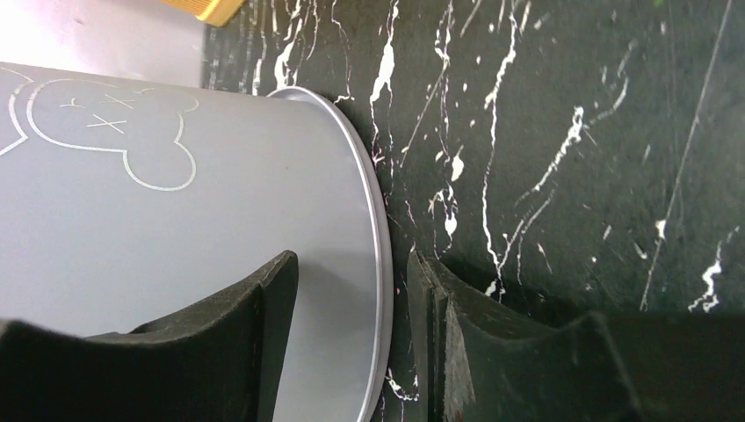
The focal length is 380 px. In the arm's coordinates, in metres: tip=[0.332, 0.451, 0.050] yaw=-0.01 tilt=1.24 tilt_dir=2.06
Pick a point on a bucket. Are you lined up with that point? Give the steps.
Bucket: pixel (169, 182)
Spot straight below the gripper: (410, 257)
Gap right in the image ~ -0.031 m
Gap up in the image ~ 0.029 m
Image right, in the arm's axes = (cos(yaw), sin(yaw)) = (cos(-0.01), sin(-0.01)) = (1.000, -0.010)
Image up, in the arm's axes = (-sin(yaw), cos(yaw)) = (0.010, 1.000)
Move = gap right * image right + gap up * image up = -0.031 * (1.000, -0.010) + 0.029 * (0.010, 1.000) = (-0.031, 0.029) m
New position = tip + move = (0.332, 0.451) + (-0.031, 0.029) = (0.301, 0.480) m
Length of the move = sqrt((-0.031)**2 + 0.029**2) = 0.042 m
Lined up (within 0.02 m)? 0.042 >= 0.02, so no
